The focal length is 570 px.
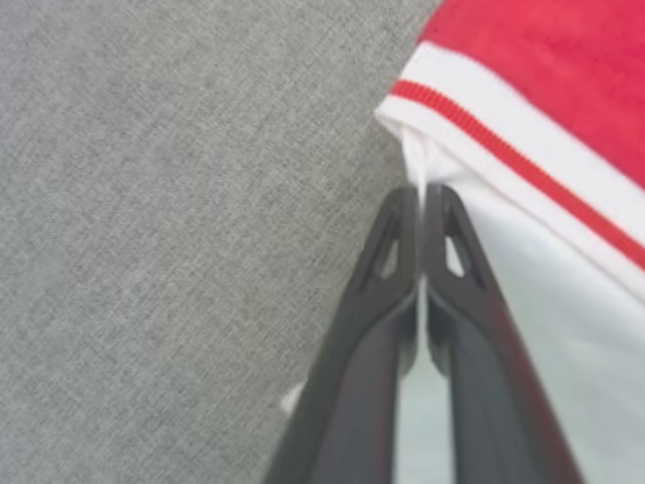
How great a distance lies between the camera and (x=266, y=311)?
0.573 ft

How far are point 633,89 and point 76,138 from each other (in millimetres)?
165

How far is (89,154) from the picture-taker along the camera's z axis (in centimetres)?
18.9

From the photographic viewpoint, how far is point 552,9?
107 millimetres

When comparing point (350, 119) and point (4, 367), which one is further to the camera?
point (4, 367)

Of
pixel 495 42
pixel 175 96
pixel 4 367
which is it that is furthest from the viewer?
pixel 4 367

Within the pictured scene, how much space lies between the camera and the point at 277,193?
6.73 inches

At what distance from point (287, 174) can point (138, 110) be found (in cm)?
5.4

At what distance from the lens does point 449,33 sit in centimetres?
10.9

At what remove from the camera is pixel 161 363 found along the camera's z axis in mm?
186

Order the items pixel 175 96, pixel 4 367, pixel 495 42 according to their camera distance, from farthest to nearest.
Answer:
pixel 4 367 → pixel 175 96 → pixel 495 42

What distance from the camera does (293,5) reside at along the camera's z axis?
0.543 ft

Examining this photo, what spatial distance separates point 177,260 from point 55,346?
0.05 meters

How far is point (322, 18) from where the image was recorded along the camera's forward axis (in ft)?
0.54

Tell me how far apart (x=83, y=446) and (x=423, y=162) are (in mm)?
149

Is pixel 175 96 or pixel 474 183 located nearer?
pixel 474 183

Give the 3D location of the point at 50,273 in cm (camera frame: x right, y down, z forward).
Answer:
(-8.6, 0.9, 19.5)

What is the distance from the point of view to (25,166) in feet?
0.65

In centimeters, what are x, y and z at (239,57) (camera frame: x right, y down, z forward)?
(-2.5, -5.6, 17.2)

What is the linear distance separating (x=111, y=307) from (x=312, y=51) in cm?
10.1

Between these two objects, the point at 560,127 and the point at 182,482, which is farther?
the point at 182,482

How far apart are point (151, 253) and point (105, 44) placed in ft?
0.23

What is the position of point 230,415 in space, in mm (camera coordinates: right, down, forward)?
(-27, 51, 181)
